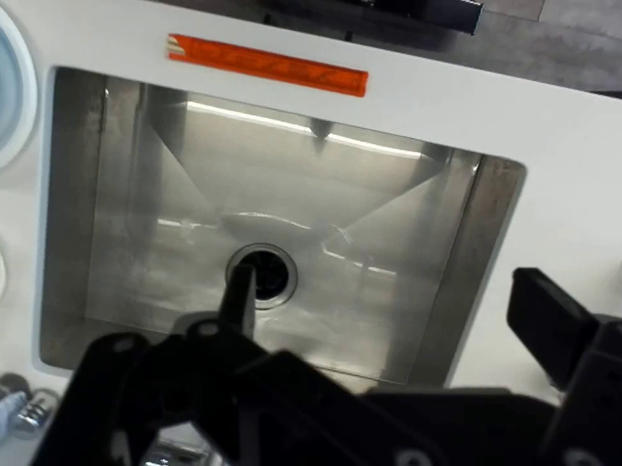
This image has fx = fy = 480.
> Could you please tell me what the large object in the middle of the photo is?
It is a stainless steel sink.
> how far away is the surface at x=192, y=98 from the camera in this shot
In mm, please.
Roughly 664 mm.
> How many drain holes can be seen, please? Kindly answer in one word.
One
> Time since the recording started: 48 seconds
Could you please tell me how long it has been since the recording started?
48 seconds
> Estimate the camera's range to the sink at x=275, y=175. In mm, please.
Roughly 711 mm.
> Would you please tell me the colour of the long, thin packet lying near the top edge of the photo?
Orange-red
